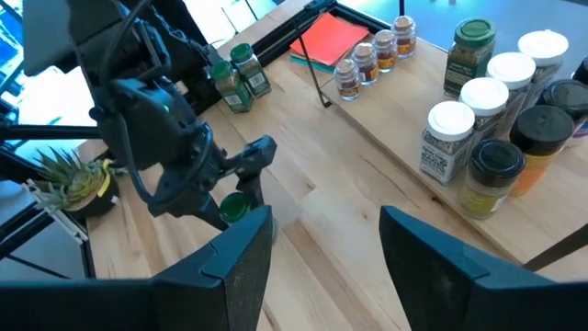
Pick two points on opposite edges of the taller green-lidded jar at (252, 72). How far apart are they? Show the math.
Physical span ≈ 10.9 cm
Endpoints: (237, 45), (263, 93)
Span in pixels = √((263 - 237)² + (93 - 45)²) = 55 px
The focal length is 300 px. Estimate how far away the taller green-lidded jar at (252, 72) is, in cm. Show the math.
Distance from the camera = focal length · physical span / span in pixels = 300 · 10.9 / 55 = 59.5 cm
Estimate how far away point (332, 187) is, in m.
0.483
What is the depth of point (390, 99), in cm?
48.2
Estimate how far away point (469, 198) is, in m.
0.327
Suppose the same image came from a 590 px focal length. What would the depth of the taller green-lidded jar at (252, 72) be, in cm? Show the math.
Distance from the camera = focal length · physical span / span in pixels = 590 · 10.9 / 55 = 116.9 cm
